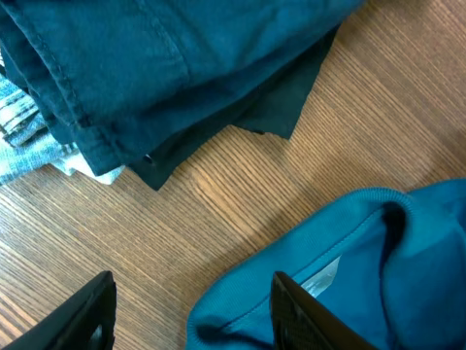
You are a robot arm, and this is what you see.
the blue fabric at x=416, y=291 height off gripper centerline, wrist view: down by 3.1 inches
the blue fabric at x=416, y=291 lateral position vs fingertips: right by 5.5 inches
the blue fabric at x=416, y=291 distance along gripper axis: 2.9 inches
